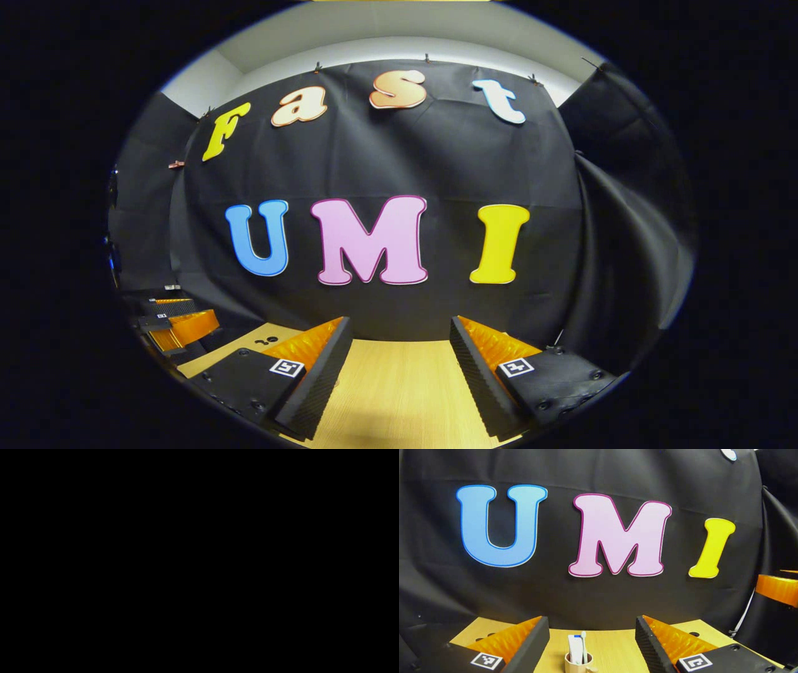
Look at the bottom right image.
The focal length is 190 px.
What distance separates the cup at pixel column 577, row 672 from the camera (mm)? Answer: 436 mm
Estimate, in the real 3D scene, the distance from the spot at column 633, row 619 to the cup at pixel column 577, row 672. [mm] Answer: 370 mm
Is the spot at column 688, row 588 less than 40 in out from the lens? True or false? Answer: true
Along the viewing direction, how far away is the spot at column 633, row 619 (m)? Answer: 0.733 m
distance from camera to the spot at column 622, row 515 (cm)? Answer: 59.2 cm
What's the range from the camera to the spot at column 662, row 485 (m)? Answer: 0.588 m
